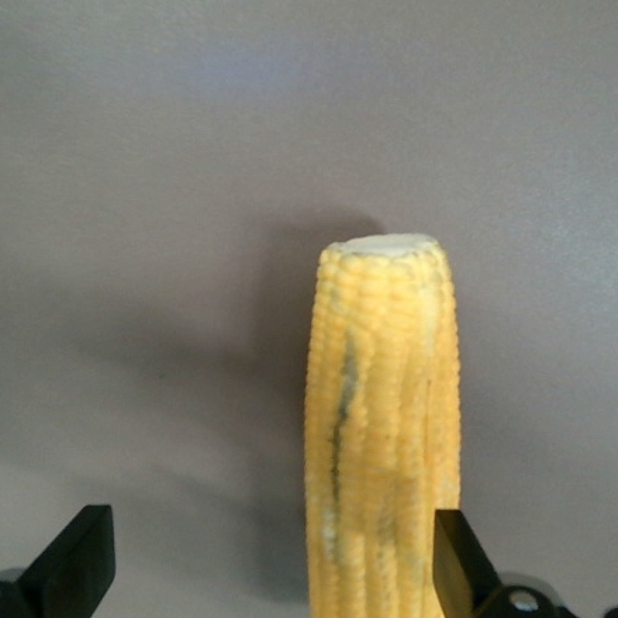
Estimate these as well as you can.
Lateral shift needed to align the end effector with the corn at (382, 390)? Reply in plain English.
Something like 2.8 cm to the right.

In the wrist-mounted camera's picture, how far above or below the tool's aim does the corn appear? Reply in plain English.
Estimate: 4.5 cm up.

